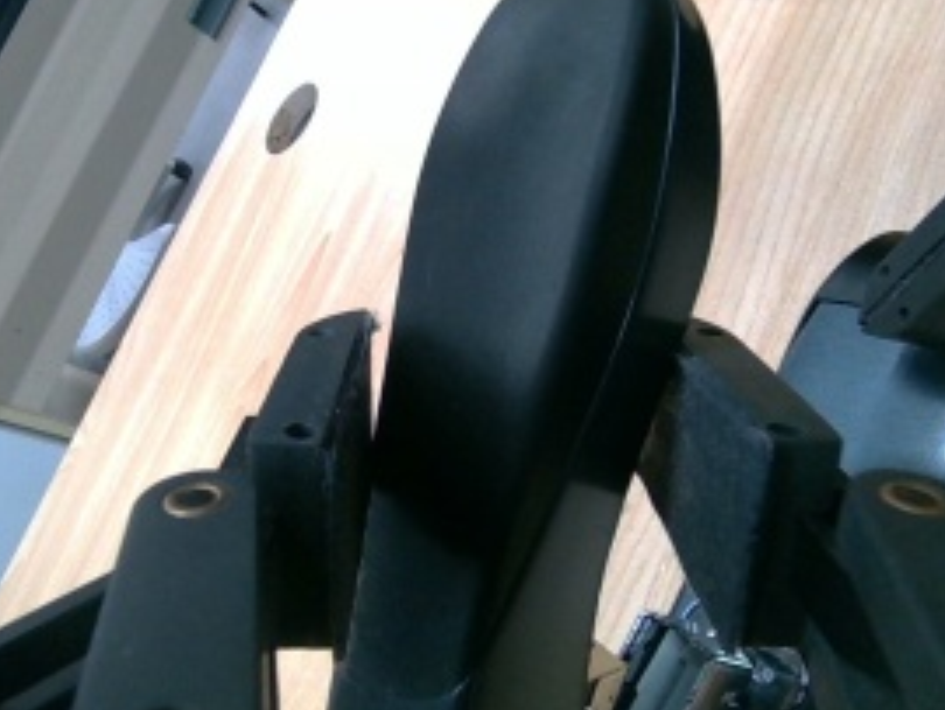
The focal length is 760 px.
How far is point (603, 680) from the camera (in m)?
0.152
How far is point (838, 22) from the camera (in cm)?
22.7
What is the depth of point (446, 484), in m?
0.080
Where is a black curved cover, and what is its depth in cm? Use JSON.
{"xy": [565, 215], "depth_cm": 7.2}
